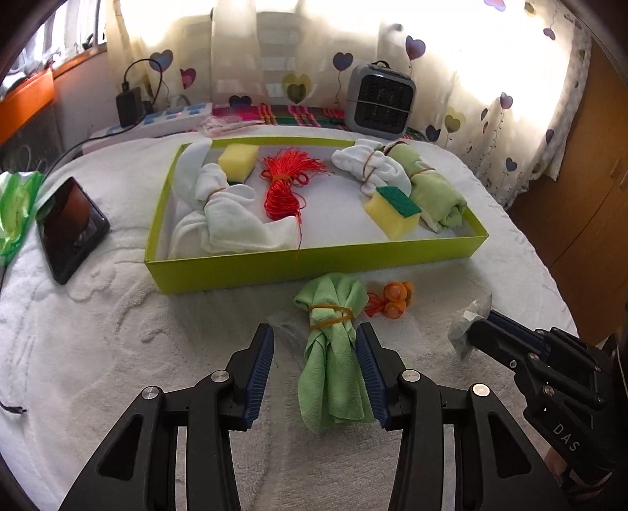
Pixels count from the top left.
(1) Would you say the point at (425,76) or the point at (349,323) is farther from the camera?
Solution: That would be the point at (425,76).
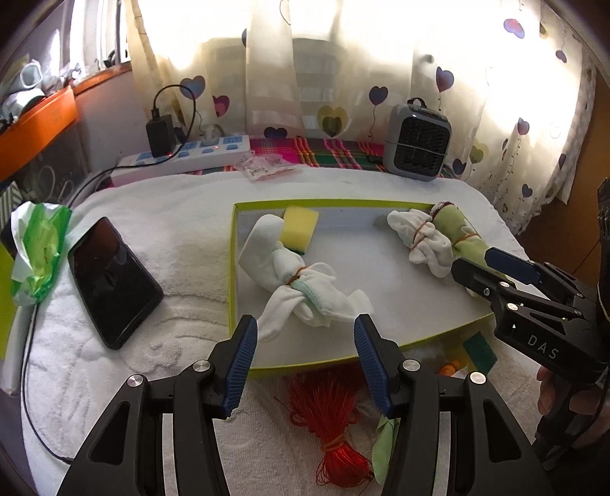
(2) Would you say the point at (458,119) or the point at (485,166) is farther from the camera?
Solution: That would be the point at (485,166).
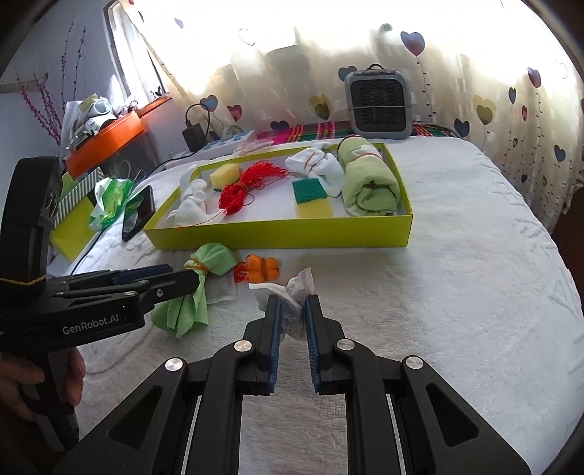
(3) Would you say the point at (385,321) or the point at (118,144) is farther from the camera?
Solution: That would be the point at (118,144).
